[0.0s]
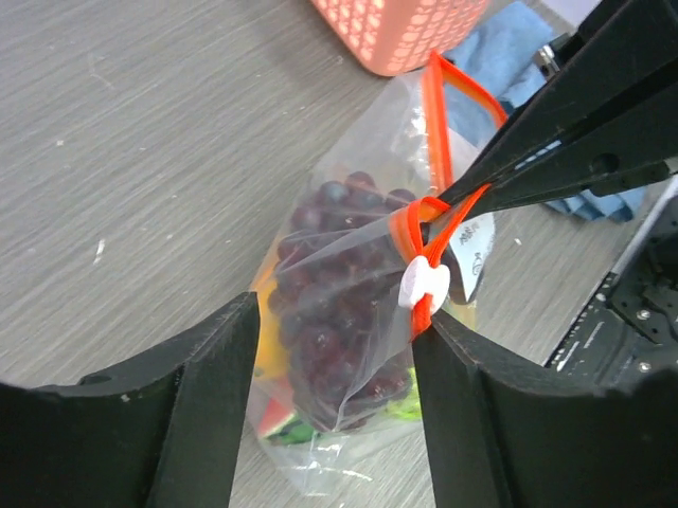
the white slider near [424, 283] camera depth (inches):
5
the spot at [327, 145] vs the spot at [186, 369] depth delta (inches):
15
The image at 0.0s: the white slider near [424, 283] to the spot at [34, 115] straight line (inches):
18
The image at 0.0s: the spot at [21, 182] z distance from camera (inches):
15
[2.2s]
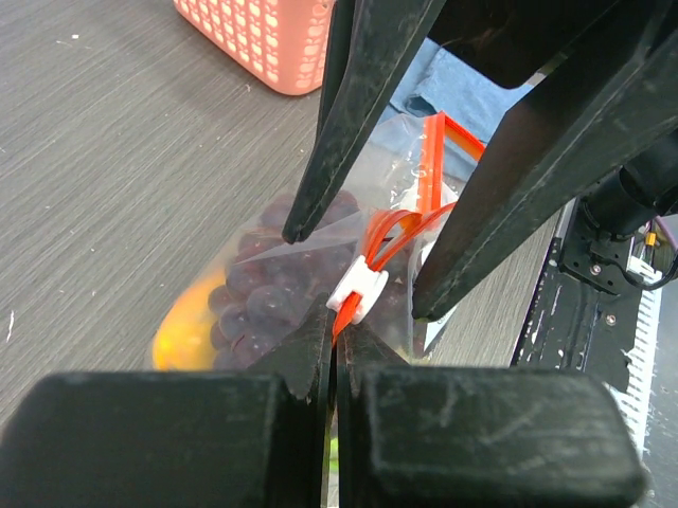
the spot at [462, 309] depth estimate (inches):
16
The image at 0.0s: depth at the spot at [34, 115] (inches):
16
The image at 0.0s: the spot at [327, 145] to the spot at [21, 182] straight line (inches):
12
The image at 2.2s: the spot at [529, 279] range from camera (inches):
17
